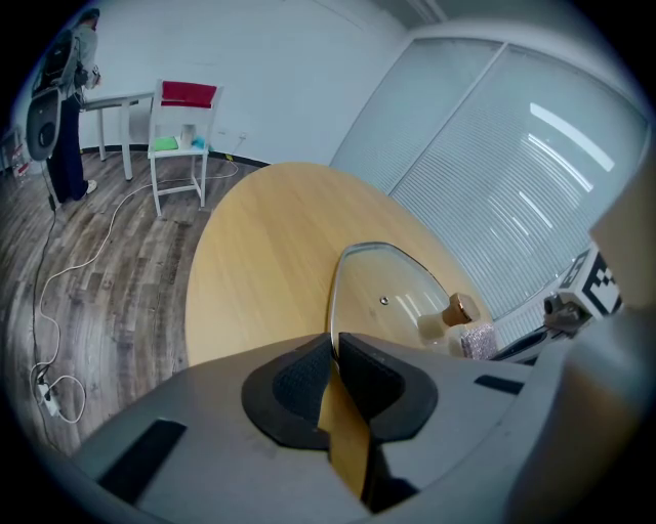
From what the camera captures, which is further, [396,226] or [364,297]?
[396,226]

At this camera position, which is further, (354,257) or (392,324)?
(354,257)

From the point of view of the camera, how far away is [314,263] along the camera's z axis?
0.536 feet

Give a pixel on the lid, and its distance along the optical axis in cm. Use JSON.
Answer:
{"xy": [395, 292], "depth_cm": 19.1}

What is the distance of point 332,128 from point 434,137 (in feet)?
4.08

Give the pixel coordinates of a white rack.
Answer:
(179, 128)

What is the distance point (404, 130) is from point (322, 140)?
3.422 ft

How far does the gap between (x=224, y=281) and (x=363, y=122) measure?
198.5 cm

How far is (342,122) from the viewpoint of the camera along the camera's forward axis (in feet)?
4.79

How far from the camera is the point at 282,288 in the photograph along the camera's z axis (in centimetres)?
12.6

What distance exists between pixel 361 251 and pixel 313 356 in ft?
0.54

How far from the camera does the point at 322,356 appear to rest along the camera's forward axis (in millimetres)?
92

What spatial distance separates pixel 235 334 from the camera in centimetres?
8.7

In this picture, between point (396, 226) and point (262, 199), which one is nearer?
point (262, 199)

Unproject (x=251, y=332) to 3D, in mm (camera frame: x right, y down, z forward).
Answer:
(-54, 49, 93)

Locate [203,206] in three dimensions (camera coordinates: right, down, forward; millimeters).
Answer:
(-1018, -436, 994)

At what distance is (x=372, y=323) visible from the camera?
0.485 feet

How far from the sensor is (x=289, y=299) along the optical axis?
12.3 centimetres

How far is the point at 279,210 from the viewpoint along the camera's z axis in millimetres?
192

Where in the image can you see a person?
(72,102)
